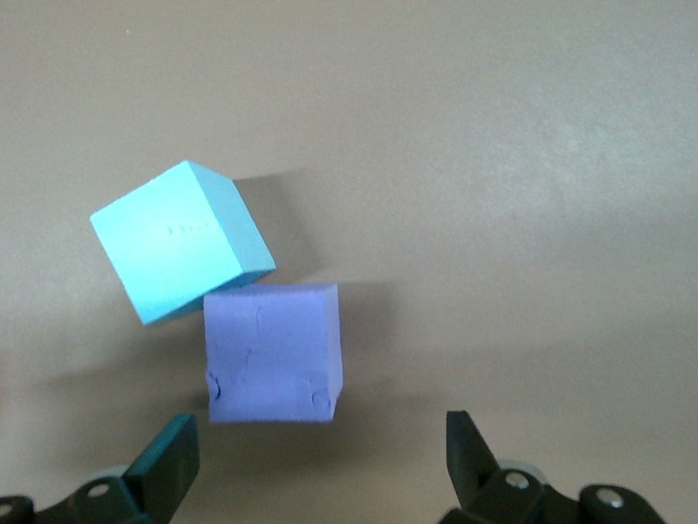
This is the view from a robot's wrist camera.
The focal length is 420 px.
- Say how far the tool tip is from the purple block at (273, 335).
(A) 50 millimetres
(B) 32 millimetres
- A
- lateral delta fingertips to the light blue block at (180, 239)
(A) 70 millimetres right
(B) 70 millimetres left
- B
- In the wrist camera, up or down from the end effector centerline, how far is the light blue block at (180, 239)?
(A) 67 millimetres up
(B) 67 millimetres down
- A
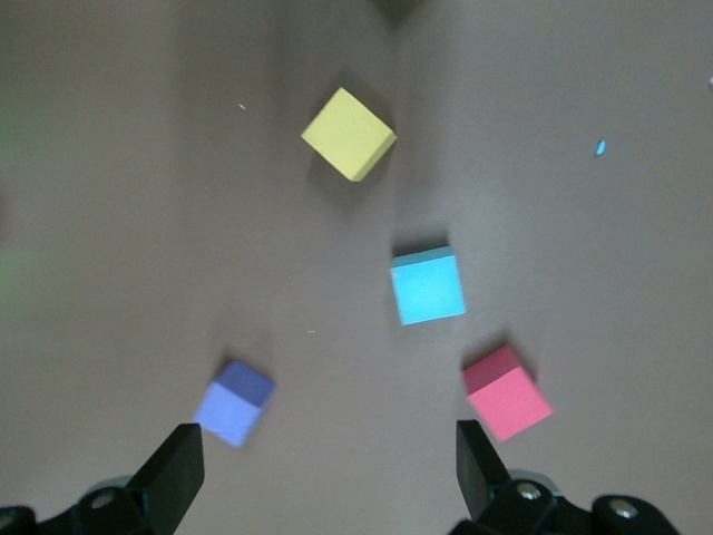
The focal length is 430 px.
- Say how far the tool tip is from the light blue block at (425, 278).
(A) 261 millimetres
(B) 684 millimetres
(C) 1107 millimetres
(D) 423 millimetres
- A
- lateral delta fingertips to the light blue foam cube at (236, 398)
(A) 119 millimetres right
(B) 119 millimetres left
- B
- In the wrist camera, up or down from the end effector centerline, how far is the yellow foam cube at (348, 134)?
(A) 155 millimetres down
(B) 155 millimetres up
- B
